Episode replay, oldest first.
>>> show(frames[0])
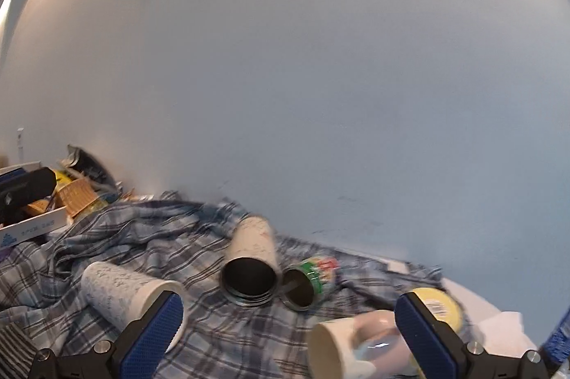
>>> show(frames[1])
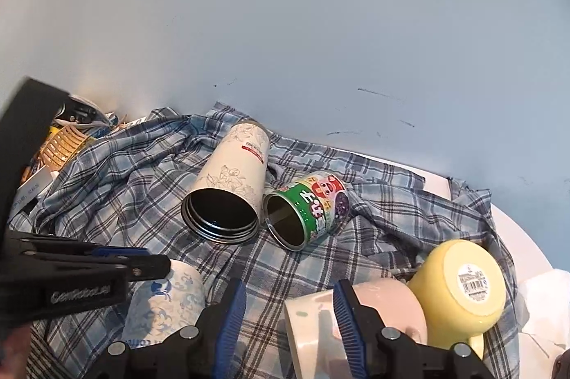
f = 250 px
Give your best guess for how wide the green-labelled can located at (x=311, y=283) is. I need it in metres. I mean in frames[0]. 0.078 meters
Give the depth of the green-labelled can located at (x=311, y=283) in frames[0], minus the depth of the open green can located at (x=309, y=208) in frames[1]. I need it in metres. 0.090 meters
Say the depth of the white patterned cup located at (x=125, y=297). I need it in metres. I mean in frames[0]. 0.210 meters
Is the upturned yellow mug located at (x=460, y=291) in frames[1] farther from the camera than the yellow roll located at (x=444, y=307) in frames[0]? no
